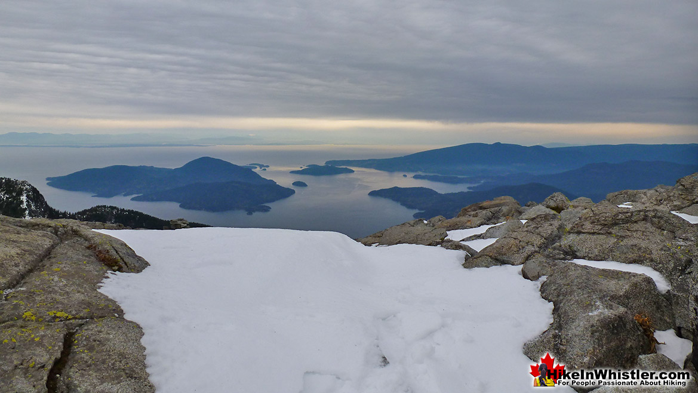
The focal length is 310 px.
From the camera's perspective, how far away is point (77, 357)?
22.7 feet

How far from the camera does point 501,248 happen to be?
656 inches

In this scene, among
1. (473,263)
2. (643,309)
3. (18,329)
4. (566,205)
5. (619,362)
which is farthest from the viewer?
(566,205)

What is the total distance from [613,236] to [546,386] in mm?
9947

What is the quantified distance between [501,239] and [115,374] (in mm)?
17464

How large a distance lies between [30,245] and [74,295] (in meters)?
3.60

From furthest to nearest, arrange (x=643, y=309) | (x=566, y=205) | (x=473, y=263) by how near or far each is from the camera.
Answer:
(x=566, y=205), (x=473, y=263), (x=643, y=309)

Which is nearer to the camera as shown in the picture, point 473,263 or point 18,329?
point 18,329

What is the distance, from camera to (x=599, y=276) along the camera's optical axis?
36.7 ft

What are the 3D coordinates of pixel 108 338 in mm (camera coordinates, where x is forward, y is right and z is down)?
(7676, -5920, 3498)

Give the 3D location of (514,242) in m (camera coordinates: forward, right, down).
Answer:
(16.83, 8.94, 2.50)

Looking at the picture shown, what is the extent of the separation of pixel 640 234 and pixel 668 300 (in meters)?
4.68

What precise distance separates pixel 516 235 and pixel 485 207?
22.1m

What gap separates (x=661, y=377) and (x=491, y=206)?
3164 cm

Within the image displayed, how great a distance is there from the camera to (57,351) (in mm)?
6824

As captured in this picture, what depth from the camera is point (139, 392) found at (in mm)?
6859

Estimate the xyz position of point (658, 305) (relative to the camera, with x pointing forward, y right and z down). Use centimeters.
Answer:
(1000, 996, 350)

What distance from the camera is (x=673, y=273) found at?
11.4m

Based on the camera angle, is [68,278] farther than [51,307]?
Yes

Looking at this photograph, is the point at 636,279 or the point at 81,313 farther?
the point at 636,279

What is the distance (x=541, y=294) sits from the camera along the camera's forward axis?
12.0m

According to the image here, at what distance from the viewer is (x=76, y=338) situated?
7344mm

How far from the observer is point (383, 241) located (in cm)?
2692
